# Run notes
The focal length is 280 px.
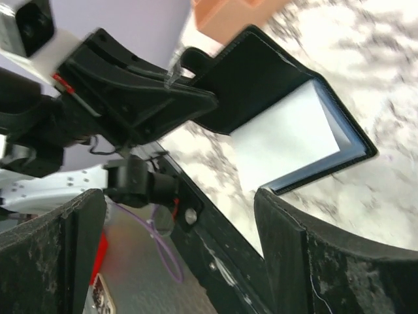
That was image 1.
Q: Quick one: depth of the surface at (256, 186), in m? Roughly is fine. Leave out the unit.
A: 0.25
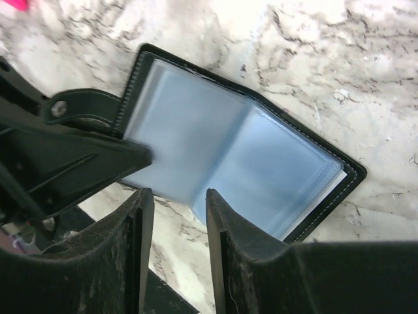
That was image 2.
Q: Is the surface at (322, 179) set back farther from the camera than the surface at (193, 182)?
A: no
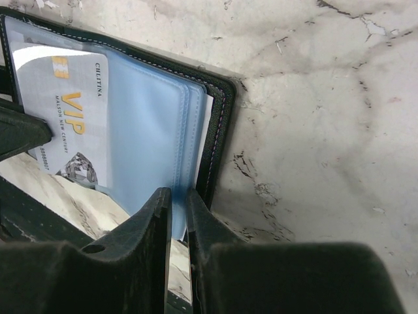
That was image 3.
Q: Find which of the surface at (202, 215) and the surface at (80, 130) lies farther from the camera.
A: surface at (80, 130)
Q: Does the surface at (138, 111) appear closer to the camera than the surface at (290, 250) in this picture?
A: no
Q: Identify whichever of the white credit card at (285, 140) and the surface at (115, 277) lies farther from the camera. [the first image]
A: surface at (115, 277)
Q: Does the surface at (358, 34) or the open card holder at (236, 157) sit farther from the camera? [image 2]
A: open card holder at (236, 157)
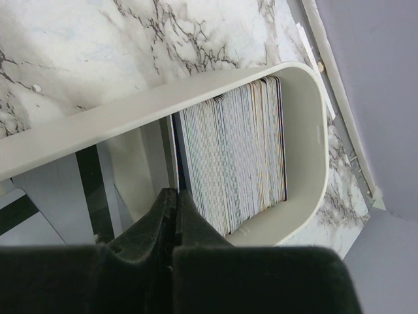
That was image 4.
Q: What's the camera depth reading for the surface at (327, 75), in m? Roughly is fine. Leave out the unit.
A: 0.31
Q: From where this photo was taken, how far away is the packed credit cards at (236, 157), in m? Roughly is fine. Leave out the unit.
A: 0.17
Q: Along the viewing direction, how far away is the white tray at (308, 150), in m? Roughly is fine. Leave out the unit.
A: 0.18
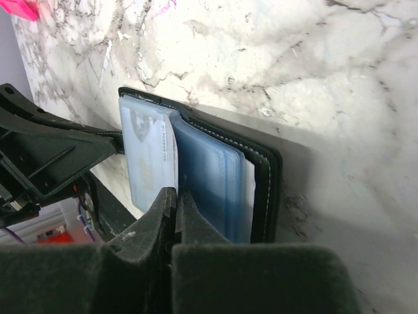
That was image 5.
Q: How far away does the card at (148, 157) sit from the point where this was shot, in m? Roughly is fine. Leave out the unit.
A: 0.19
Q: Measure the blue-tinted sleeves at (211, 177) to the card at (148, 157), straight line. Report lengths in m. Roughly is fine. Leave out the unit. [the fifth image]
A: 0.07
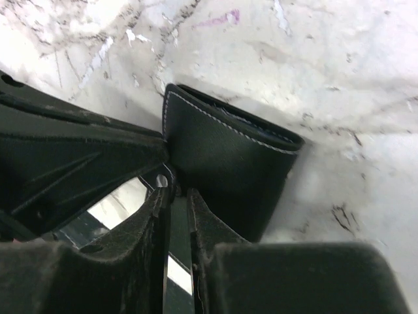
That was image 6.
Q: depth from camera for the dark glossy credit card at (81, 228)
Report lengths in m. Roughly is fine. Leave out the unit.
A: 0.30
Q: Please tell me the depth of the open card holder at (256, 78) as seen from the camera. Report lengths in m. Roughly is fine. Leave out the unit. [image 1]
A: 0.22
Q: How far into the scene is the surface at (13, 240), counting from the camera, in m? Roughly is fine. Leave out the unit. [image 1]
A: 0.08
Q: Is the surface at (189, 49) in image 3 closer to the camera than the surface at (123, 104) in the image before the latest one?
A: yes
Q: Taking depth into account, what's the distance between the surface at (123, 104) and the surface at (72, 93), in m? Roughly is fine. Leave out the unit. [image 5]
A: 0.18
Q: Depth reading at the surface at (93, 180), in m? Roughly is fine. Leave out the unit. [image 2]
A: 0.18
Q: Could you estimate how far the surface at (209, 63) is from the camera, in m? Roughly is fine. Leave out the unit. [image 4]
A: 0.21
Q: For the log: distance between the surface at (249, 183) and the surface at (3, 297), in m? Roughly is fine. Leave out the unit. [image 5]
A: 0.10
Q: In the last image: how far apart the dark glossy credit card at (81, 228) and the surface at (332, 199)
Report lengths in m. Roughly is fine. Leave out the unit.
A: 0.27
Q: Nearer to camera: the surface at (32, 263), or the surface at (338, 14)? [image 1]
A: surface at (32, 263)
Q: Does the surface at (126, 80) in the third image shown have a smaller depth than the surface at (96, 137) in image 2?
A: yes
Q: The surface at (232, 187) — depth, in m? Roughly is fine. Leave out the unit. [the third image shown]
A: 0.14
